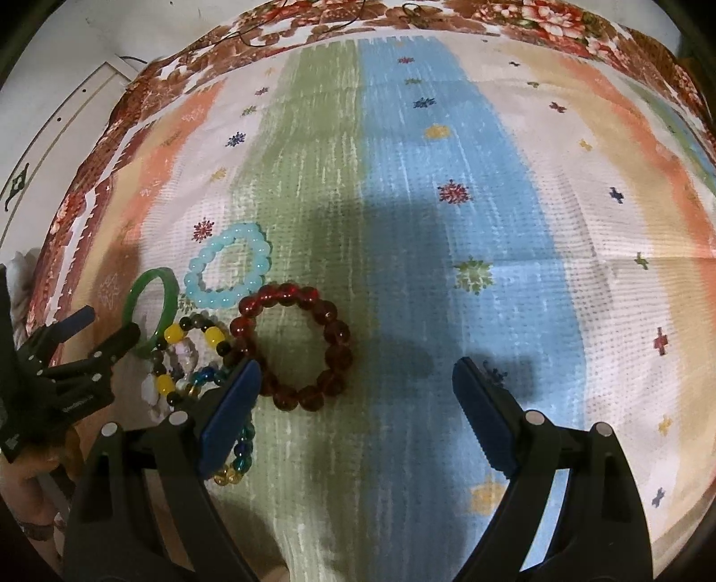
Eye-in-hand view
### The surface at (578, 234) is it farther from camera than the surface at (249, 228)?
no

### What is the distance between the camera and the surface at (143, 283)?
It's roughly 7.4 inches from the lens.

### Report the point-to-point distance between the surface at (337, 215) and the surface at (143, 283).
Roughly 7.1 inches.

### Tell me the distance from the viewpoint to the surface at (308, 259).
Somewhere near 6.4 inches.

